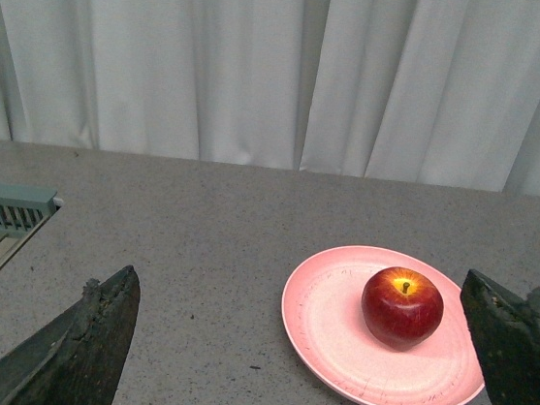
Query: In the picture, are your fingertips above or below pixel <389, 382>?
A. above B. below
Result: A
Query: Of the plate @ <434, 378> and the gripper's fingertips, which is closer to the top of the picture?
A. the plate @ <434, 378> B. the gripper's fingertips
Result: B
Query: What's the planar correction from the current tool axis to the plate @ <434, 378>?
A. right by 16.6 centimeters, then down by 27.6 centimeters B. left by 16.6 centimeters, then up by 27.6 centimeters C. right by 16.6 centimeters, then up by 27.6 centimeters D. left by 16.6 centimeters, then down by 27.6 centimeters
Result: A
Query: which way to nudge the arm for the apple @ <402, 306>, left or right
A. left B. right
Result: B
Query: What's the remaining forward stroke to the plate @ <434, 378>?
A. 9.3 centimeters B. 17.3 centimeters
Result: B
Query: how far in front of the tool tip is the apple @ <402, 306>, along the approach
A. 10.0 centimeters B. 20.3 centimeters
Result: B
